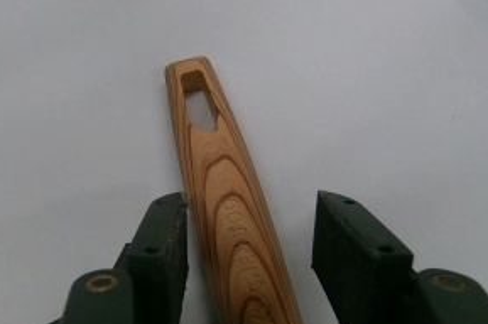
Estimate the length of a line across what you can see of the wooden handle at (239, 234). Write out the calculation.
True size: about 2.1 cm
Endpoints: (201, 246), (272, 224)
Apparent size = sqrt((272 - 201)^2 + (246 - 224)^2) = 74 px
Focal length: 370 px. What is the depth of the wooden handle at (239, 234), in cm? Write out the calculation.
Distance = focal length * true size / apparent size = 370 * 2.1 / 74 = 10.5 cm
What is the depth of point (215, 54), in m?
0.13
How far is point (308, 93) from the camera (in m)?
0.13
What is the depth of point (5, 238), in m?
0.12
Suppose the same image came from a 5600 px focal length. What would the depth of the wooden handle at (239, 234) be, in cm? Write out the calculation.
Distance = focal length * true size / apparent size = 5600 * 2.1 / 74 = 158.9 cm
